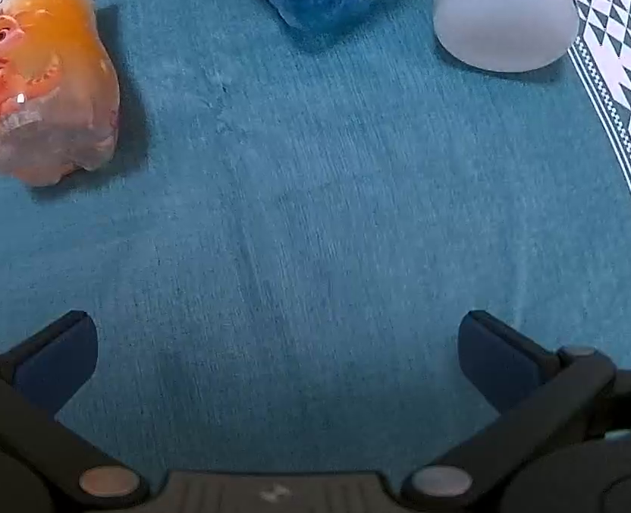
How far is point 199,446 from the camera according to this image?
0.200 m

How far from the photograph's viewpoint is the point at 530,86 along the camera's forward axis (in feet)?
0.757

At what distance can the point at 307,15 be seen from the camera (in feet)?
0.683

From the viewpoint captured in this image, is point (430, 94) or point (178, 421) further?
point (430, 94)

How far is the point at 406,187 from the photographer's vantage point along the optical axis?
0.724 feet

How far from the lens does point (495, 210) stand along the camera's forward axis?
0.721ft

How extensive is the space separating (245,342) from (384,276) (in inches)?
2.27

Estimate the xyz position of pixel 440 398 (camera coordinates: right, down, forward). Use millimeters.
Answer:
(47, 54, 205)

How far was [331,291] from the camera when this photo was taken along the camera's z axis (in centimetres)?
21.3

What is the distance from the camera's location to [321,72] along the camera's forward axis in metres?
0.230

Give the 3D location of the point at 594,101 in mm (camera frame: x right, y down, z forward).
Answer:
(130, -67, 230)

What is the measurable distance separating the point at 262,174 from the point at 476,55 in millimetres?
101

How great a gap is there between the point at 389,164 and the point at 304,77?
52 millimetres

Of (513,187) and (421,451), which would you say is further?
(513,187)

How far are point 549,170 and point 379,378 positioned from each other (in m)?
0.111

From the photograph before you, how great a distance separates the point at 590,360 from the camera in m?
0.088

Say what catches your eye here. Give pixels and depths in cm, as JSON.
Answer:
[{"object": "teal cloth", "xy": [343, 211], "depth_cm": 21.8}, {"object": "orange cup", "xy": [39, 67], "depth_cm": 16.7}]
